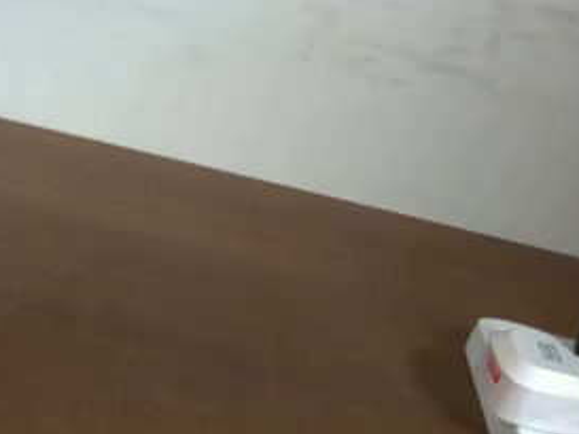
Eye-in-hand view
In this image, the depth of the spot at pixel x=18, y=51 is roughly 57.7 centimeters.
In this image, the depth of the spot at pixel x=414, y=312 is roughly 49.3 centimeters.
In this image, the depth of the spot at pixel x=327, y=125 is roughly 60.5 centimeters.
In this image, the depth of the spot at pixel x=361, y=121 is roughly 60.5 centimeters.
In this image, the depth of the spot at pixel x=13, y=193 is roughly 48.7 centimeters.
